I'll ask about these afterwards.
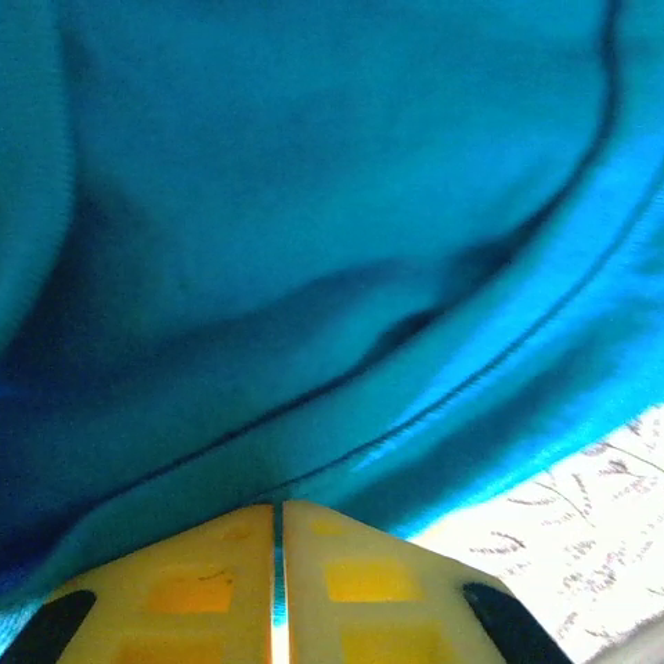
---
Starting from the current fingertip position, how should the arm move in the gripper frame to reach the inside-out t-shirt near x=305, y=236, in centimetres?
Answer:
right: 0.4 centimeters, up: 4.8 centimeters and forward: 1.6 centimeters
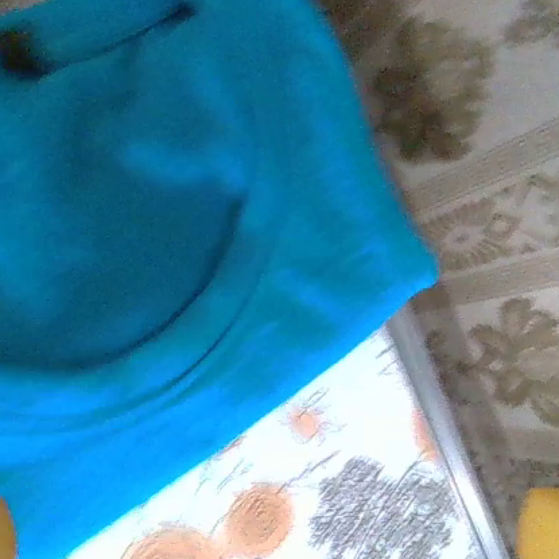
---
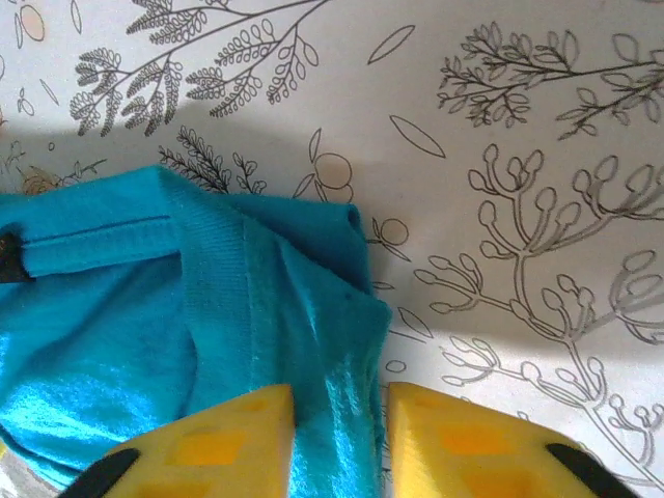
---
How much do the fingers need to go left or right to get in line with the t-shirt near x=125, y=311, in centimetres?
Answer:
left: 6.2 centimeters
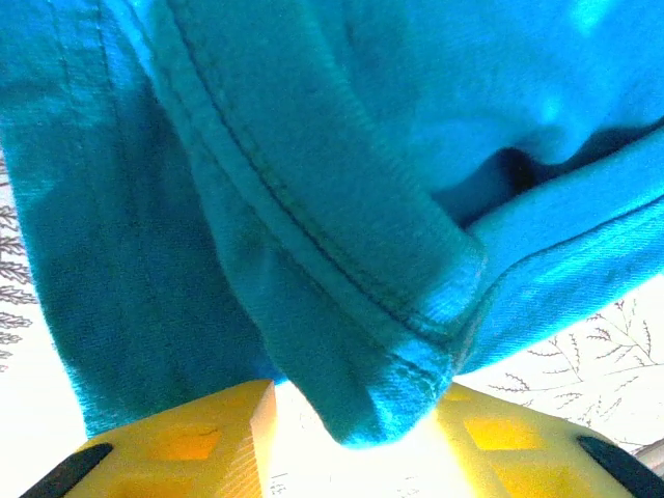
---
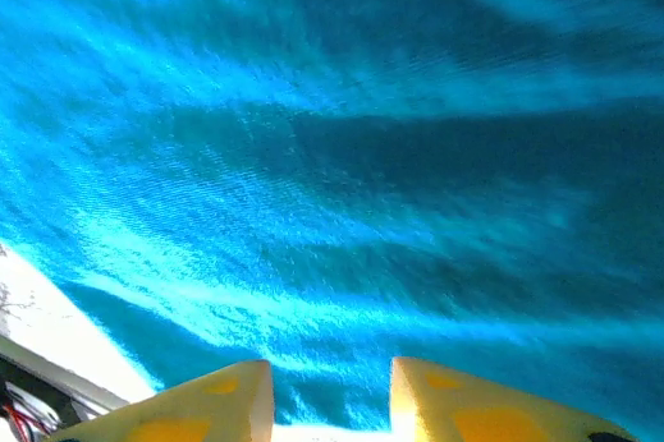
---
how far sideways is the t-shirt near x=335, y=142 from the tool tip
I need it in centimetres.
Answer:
right: 0.1 centimeters
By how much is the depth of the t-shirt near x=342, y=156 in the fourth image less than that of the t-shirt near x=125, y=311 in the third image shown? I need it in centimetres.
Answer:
4.4 centimeters
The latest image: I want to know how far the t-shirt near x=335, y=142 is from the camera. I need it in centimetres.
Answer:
10.3 centimeters
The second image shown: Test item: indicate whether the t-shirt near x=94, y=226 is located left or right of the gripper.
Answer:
left
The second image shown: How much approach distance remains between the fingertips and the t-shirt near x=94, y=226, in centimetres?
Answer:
8.0 centimeters
